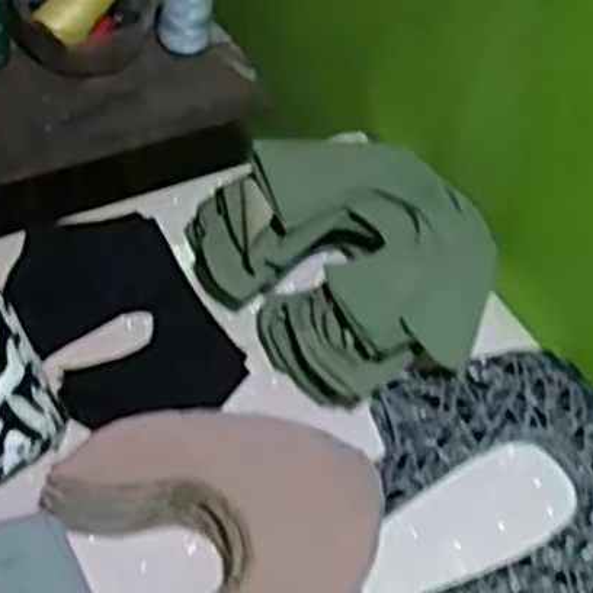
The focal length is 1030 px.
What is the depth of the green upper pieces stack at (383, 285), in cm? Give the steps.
Edge pixels: (194, 271), (494, 271)
True span ≈ 20.6 cm
Span in the image = 494 − 194 = 300 px
Depth = focal length × true span / span in the image = 1030 × 20.6 / 300 = 70.7 cm
